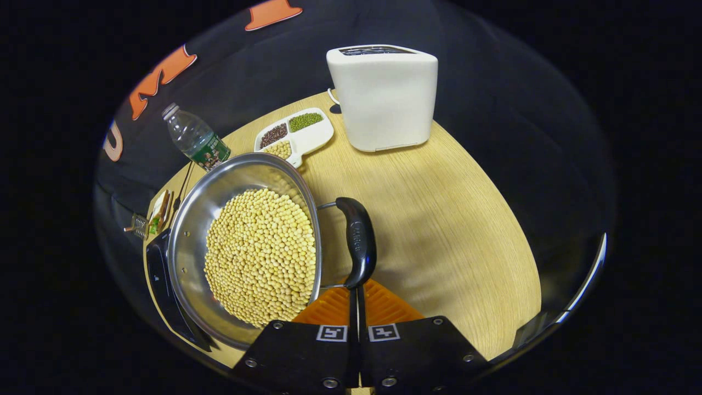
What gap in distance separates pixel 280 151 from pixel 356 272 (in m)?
0.223

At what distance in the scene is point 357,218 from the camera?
0.113 meters

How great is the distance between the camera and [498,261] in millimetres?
127

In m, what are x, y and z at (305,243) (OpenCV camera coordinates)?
(-0.043, 0.034, 0.184)

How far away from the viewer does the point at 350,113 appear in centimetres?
15.9

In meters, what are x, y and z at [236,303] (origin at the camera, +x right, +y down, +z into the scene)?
(-0.139, 0.127, 0.167)

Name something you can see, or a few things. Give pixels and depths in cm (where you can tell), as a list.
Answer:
- flat black induction cooktop [159,274]
- round stainless-steel pot [189,241]
- light wooden table [449,230]: 15.5 cm
- white boxy toaster [384,99]: 13.5 cm
- clear plastic water bottle [194,137]

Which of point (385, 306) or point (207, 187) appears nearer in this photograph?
point (385, 306)

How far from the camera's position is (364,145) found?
0.648ft

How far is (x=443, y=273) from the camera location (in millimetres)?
140

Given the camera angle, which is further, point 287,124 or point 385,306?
point 287,124

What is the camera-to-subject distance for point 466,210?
158 millimetres

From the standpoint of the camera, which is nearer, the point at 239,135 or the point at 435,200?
the point at 435,200

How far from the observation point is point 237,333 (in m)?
0.138

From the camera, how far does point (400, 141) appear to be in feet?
0.626

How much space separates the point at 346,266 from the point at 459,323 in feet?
0.431

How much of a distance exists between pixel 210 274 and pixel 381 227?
0.816 feet

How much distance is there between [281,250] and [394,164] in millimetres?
172
